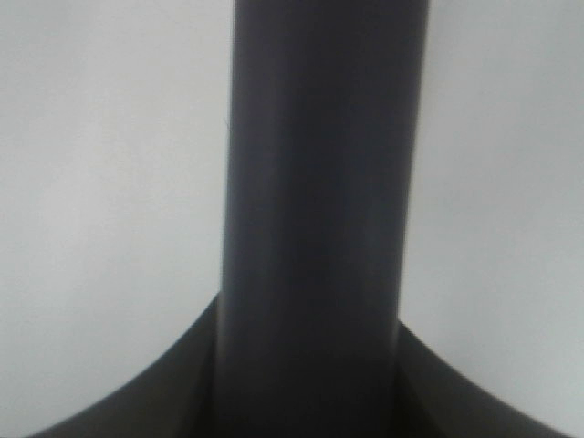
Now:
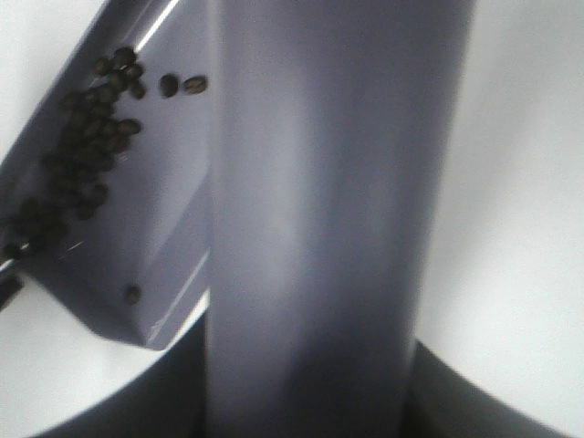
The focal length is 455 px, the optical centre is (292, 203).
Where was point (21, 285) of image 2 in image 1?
out of view
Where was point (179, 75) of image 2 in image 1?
out of view
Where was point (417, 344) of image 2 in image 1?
on the gripper
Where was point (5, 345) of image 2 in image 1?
out of view
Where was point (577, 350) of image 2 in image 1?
[71, 174]
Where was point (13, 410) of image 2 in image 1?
out of view
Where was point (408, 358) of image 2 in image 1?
on the gripper
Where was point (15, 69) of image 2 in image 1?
out of view
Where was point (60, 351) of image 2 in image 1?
out of view
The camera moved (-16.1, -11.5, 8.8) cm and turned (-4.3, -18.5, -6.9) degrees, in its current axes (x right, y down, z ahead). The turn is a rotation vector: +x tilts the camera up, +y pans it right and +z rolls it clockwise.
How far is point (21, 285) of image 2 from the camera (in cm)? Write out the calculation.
In image 1: out of view, so can't triangulate
Depth by eye ≈ 26.6 cm
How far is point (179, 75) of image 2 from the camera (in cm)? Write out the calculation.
In image 1: out of view, so can't triangulate
Depth by eye ≈ 20.2 cm
